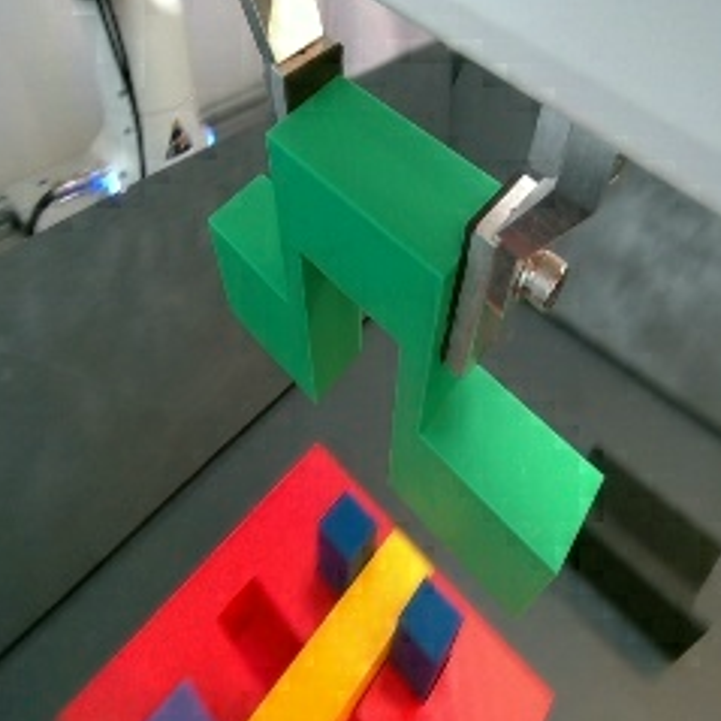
Between the surface at (101, 158) and the surface at (604, 466), the object deeper in the scene is the surface at (101, 158).
Of the surface at (315, 607) and the surface at (393, 390), nearest the camera position is the surface at (315, 607).
The surface at (366, 499) appears at a camera distance of 0.39m.
Straight-line distance, the surface at (363, 221) to the surface at (366, 499): 0.29m.
Between the surface at (215, 665) and the surface at (363, 221), the lens is nearest to the surface at (363, 221).
A string stretched from the surface at (215, 665) to the surface at (393, 390) would measure 0.29m.
